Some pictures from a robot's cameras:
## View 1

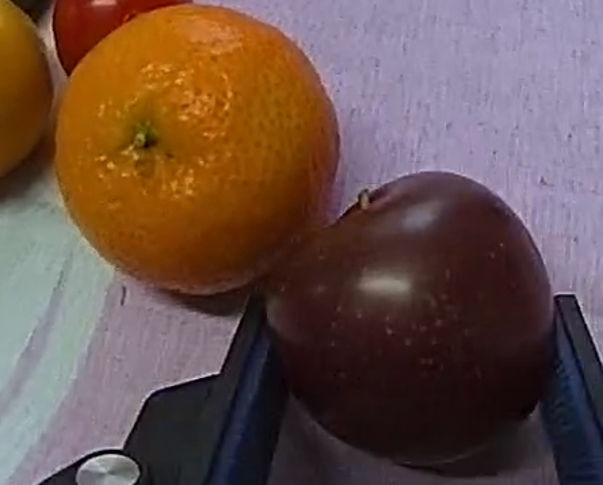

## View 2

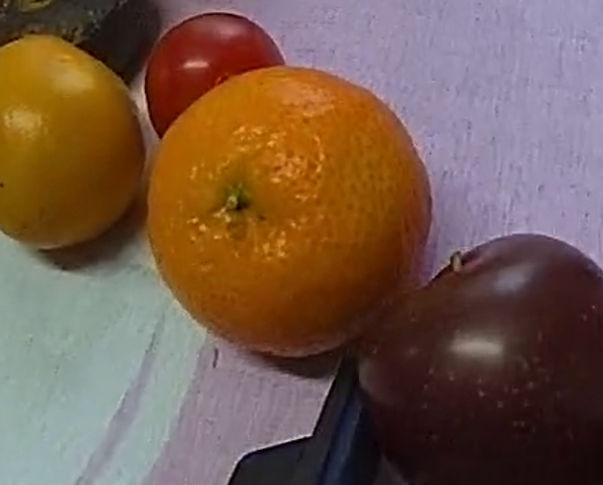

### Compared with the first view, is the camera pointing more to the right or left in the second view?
left

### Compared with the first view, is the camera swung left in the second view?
yes

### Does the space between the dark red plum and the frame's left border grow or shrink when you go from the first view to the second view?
grow

